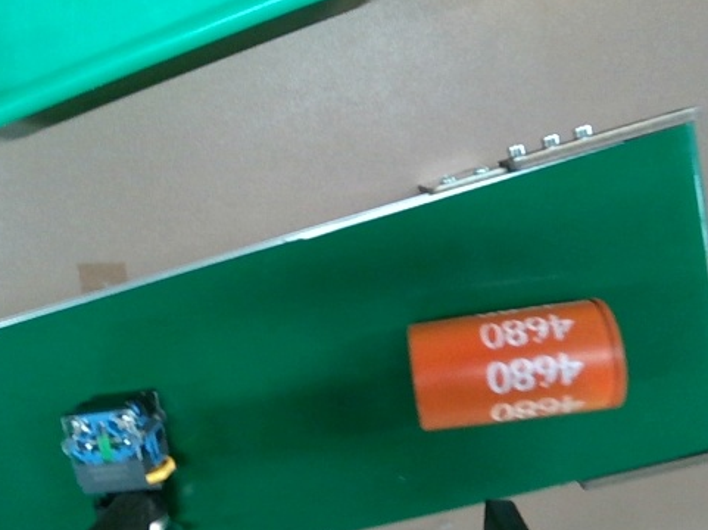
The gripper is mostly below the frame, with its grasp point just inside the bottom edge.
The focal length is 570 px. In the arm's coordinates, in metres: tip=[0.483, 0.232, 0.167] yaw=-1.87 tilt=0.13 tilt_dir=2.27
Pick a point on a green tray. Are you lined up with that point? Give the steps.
Green tray: pixel (273, 351)
Spot straight below the gripper: (349, 384)
Error right in the picture ≈ -0.035 m
Error up in the picture ≈ 0.016 m
Picture right, in the arm's axes = (cos(yaw), sin(yaw)) = (cos(-1.87), sin(-1.87)) = (-0.295, -0.956)
Picture up, in the arm's axes = (-sin(yaw), cos(yaw)) = (0.956, -0.295)
Move = error right · picture right + error up · picture up = -0.035 · (-0.295, -0.956) + 0.016 · (0.956, -0.295) = (0.026, 0.029) m
Target = tip + move = (0.483, 0.232) + (0.026, 0.029) = (0.509, 0.261) m
Distance to move = √(0.026² + 0.029²) = 0.039 m
Lined up (within 0.02 m)? 0.039 ≥ 0.02, so no
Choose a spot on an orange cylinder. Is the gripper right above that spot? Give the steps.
Orange cylinder: pixel (543, 361)
Spot straight below the gripper: (349, 384)
Error right in the picture ≈ 0.078 m
Error up in the picture ≈ 0.024 m
Picture right, in the arm's axes = (cos(yaw), sin(yaw)) = (cos(-1.87), sin(-1.87)) = (-0.295, -0.956)
Picture up, in the arm's axes = (-sin(yaw), cos(yaw)) = (0.956, -0.295)
Move = error right · picture right + error up · picture up = 0.078 · (-0.295, -0.956) + 0.024 · (0.956, -0.295) = (0.000, -0.082) m
Target = tip + move = (0.483, 0.232) + (0.000, -0.082) = (0.483, 0.150) m
Distance to move = √(0.000² + (-0.082)²) = 0.082 m
Lined up (within 0.02 m)? 0.082 ≥ 0.02, so no
